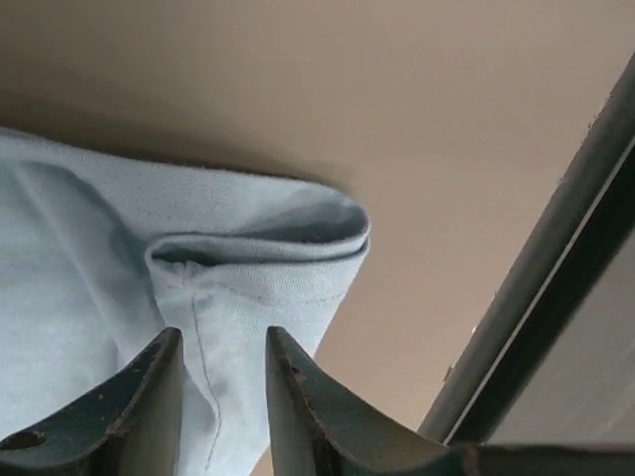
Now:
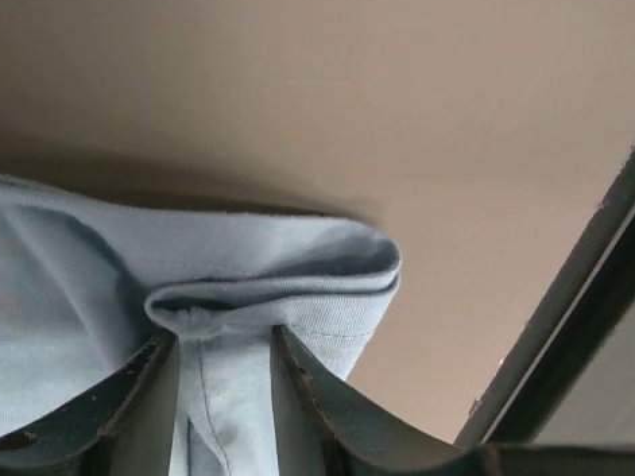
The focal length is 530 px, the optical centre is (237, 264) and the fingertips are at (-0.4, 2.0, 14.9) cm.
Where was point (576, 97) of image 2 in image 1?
[533, 77]
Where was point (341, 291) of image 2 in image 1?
[319, 257]
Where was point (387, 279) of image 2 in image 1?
[358, 243]
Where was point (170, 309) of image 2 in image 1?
[167, 260]
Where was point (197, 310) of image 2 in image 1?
[191, 264]
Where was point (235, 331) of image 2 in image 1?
[225, 287]
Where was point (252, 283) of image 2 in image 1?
[240, 241]
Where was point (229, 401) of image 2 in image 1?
[221, 355]
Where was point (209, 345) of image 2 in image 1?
[203, 304]
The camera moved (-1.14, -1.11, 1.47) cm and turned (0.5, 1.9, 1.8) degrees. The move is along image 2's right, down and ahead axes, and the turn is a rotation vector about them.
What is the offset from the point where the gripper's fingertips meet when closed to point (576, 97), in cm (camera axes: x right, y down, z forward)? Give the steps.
In image 1: (533, 77)
Lens distortion: small
Without the rotation = (533, 77) rotated by (-0.5, -1.9, -1.8) degrees = (504, 77)
Parallax in x = 504 - 576 = -72 px
Pixels from centre = 504 - 237 = 267 px
Depth = (focal length · move right - pixels from centre · move ahead) / parallax = (530 · (-1.14) - 267 · 1.47) / (-72) = (-604.2 - 392.49) / (-72) = -996.69 / (-72) = 13.8 cm
Right of the camera ≈ 9.0 cm
Down from the camera ≈ -4.4 cm
From the fingertips = (right, down, depth) - fingertips = (9.0, -4.4, 13.8) - (-0.4, 2.0, 14.9) = (9.4, -6.4, -1.1) cm
Is that point where the fingertips would close? no
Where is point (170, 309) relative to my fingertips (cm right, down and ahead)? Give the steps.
In image 1: (167, 260)
Lens distortion: small
Without the rotation = (167, 260) rotated by (-0.5, -1.9, -1.8) degrees = (149, 267)
Parallax in y = 267 - 309 = -42 px
Pixels from centre = 267 - 264 = 3 px
Depth = (focal length · move down - pixels from centre · move ahead) / parallax = (530 · (-1.11) - 3 · 1.47) / (-42) = (-588.3 - 4.41) / (-42) = -592.71 / (-42) = 14.1 cm
Right of the camera = (x - centre x) · depth / focal length = (170 - 237) · 14.1 / 530 = -1.8 cm
Down from the camera = (y - centre y) · depth / focal length = (309 - 264) · 14.1 / 530 = 1.2 cm
From the fingertips = (right, down, depth) - fingertips = (-1.8, 1.2, 14.1) - (-0.4, 2.0, 14.9) = (-1.4, -0.8, -0.8) cm
Is that point where the fingertips would close? maybe
